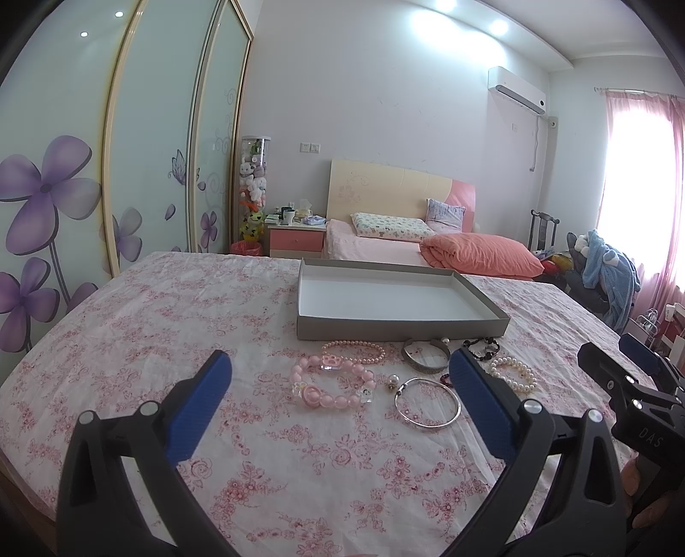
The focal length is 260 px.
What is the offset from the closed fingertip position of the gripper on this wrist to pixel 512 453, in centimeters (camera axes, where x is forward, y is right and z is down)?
(-7.9, 4.9, 1.5)

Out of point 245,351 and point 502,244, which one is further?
point 502,244

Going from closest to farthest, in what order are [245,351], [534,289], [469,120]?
1. [245,351]
2. [534,289]
3. [469,120]

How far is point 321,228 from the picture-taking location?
2.077m

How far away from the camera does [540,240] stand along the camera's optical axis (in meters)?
2.205

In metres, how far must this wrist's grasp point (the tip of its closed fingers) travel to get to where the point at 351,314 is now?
0.261

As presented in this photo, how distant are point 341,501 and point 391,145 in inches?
99.31

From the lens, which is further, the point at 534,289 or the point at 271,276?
the point at 534,289

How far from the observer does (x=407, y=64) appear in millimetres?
1851

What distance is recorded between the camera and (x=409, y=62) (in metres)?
1.842

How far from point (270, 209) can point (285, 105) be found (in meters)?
0.989

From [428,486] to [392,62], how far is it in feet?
9.296

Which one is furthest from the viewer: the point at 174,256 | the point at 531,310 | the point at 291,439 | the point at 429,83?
the point at 429,83

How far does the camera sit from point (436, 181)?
229.2 centimetres

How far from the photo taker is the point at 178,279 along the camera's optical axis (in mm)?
420

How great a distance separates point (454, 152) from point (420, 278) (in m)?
2.354

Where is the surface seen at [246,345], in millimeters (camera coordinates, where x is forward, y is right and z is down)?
(295, -114, 79)

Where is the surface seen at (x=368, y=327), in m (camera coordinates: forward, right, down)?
(0.319, 0.034, 0.058)

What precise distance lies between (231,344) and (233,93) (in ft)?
7.489

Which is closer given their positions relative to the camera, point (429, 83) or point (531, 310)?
point (531, 310)

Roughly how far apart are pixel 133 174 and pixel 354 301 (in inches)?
42.06

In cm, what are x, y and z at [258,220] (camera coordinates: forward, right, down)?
(210.5, -70.1, -50.3)

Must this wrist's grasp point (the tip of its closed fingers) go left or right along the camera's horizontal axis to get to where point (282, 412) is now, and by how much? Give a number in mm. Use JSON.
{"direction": "left", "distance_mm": 54}

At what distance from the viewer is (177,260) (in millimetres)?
500

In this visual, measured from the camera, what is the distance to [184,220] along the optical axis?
1.352 m

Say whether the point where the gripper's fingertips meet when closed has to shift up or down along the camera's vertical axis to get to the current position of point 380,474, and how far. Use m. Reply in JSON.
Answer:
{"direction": "down", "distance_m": 0.120}

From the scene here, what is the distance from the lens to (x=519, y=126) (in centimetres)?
215.4
